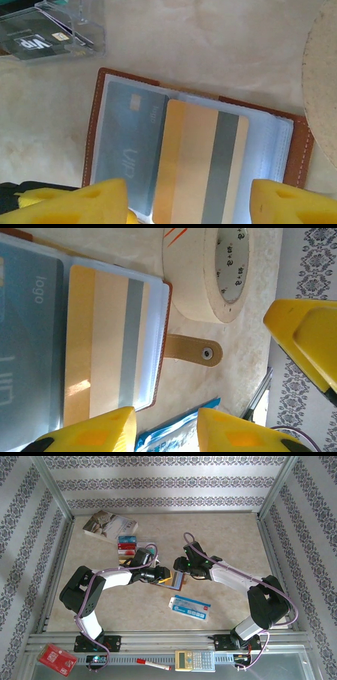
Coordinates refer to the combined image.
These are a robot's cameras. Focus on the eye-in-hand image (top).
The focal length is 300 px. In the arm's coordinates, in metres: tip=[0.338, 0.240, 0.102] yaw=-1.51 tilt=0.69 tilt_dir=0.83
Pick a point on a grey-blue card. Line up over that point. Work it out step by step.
Grey-blue card: pixel (123, 147)
Where the gripper would land: (260, 149)
Gap right in the image: about -0.098 m
Gap up in the image: about -0.008 m
Image right, in the arm's axes = (cos(yaw), sin(yaw)) = (cos(-1.51), sin(-1.51)) = (0.061, -0.998)
Image up, in the arm's axes = (-sin(yaw), cos(yaw)) = (0.998, 0.061)
Move = gap right * image right + gap up * image up = -0.098 * (0.061, -0.998) + (-0.008) * (0.998, 0.061) = (-0.014, 0.097) m
Goal = tip + move = (0.338, 0.240) + (-0.014, 0.097) = (0.324, 0.337) m
Distance to move = sqrt((-0.014)^2 + 0.097^2) = 0.098 m
Lined up to begin with (within 0.02 m)? 0.098 >= 0.02, so no
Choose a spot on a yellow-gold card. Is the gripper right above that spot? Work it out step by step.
Yellow-gold card: pixel (200, 176)
Where the gripper would land: (260, 149)
Gap right in the image: about -0.036 m
Gap up in the image: about -0.020 m
Image right, in the arm's axes = (cos(yaw), sin(yaw)) = (cos(-1.51), sin(-1.51)) = (0.061, -0.998)
Image up, in the arm's axes = (-sin(yaw), cos(yaw)) = (0.998, 0.061)
Move = gap right * image right + gap up * image up = -0.036 * (0.061, -0.998) + (-0.020) * (0.998, 0.061) = (-0.022, 0.035) m
Goal = tip + move = (0.338, 0.240) + (-0.022, 0.035) = (0.316, 0.275) m
Distance to move = sqrt((-0.022)^2 + 0.035^2) = 0.041 m
Lined up (within 0.02 m)? 0.041 >= 0.02, so no
